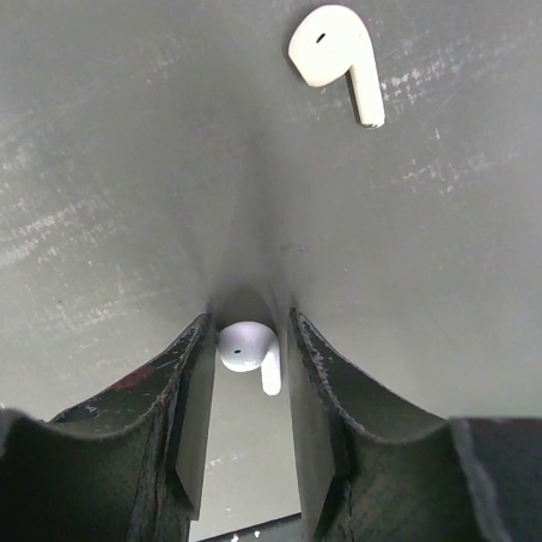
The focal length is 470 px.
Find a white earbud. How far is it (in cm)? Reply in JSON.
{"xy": [330, 44], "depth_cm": 10.3}
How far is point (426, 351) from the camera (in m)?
0.16
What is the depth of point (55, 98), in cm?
11.9
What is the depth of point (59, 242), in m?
0.14
